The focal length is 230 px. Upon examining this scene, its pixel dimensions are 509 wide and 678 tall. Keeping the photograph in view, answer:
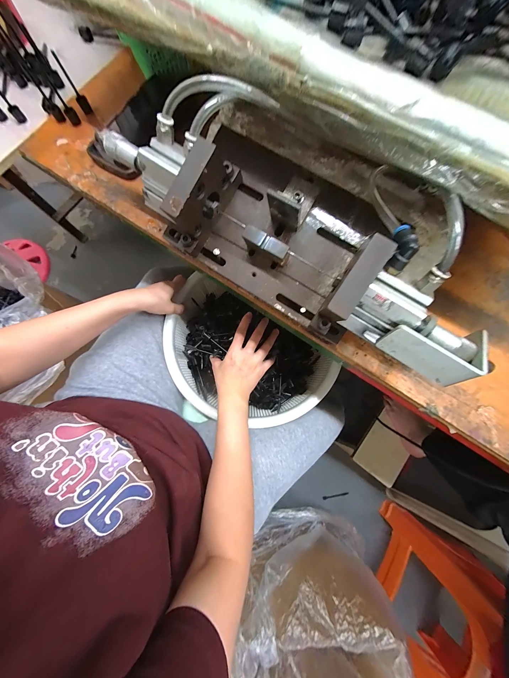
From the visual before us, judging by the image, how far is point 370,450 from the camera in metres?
0.79

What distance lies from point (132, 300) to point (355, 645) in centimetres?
75.6

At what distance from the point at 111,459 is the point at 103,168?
37.9cm

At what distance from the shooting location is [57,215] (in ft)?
3.17

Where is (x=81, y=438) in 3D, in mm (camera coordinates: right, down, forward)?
(-160, 92, 214)

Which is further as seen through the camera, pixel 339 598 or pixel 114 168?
pixel 339 598

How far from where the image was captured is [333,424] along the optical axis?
0.48 m

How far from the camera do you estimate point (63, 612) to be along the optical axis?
14.3 cm

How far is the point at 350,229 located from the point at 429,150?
8.5cm

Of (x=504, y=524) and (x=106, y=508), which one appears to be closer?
(x=106, y=508)

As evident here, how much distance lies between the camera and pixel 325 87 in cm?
17.4

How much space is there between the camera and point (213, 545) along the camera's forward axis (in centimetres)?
25.3

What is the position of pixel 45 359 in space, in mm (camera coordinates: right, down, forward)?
(-295, 28, 325)

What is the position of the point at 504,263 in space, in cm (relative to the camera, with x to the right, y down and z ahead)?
(32.7, -9.8, 30.0)

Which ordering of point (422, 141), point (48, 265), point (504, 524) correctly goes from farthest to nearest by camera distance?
point (48, 265) → point (504, 524) → point (422, 141)

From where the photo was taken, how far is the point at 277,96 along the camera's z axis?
0.19 metres

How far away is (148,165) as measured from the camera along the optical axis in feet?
0.74

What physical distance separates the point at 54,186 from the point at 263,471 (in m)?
1.54

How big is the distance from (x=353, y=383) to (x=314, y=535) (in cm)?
55.4

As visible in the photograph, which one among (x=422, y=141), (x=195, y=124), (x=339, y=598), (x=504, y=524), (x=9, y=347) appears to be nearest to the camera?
(x=422, y=141)

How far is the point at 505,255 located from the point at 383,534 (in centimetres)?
97.1

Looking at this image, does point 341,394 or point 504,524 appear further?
point 341,394

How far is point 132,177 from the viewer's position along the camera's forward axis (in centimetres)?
31.9
